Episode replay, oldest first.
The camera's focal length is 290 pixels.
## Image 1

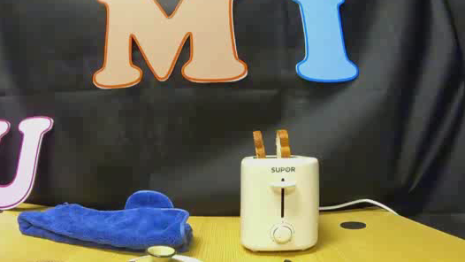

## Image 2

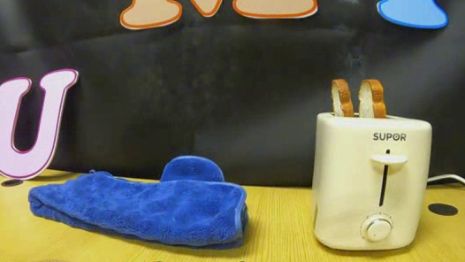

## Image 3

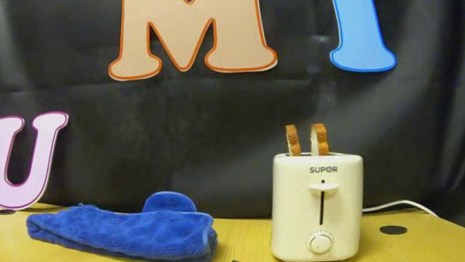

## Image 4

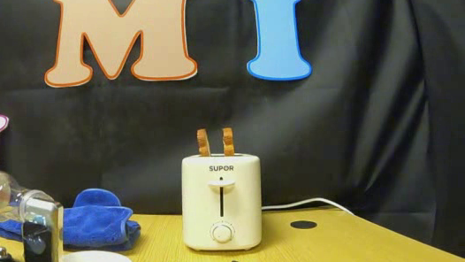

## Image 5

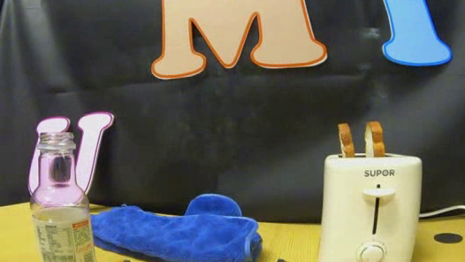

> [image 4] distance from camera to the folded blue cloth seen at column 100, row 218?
~449 mm
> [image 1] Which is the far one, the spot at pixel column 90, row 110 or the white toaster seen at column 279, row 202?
the spot at pixel column 90, row 110
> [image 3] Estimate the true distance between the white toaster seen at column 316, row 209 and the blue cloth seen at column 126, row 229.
~307 mm
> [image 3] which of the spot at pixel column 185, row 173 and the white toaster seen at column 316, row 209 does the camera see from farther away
the spot at pixel column 185, row 173
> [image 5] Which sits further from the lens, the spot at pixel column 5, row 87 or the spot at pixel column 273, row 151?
the spot at pixel column 5, row 87
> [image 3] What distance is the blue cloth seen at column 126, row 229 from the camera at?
~427 mm
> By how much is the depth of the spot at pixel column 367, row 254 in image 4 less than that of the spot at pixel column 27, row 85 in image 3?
312 mm
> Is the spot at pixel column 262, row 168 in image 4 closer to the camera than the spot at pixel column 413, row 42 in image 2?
no
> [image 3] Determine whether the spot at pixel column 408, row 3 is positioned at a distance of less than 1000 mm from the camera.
yes
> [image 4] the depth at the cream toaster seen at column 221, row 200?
~431 mm
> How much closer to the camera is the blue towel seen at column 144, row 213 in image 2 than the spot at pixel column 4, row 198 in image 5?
424 mm
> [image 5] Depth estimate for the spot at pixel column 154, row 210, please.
~699 mm
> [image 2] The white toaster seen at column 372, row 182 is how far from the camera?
~279 mm
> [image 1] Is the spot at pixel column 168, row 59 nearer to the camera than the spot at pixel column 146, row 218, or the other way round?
the spot at pixel column 146, row 218
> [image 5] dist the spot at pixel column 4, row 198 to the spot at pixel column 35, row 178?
~248 mm
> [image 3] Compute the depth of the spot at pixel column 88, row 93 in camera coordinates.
~671 mm
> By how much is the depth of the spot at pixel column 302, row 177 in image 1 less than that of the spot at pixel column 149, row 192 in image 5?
264 mm
